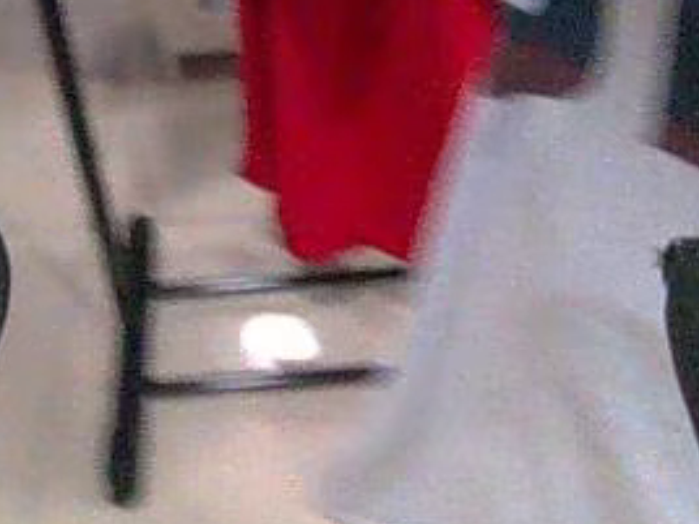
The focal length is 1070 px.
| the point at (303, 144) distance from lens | 101 centimeters |
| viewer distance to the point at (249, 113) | 104 centimeters |
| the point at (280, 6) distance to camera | 90 centimeters |
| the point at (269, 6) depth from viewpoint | 90 centimeters |
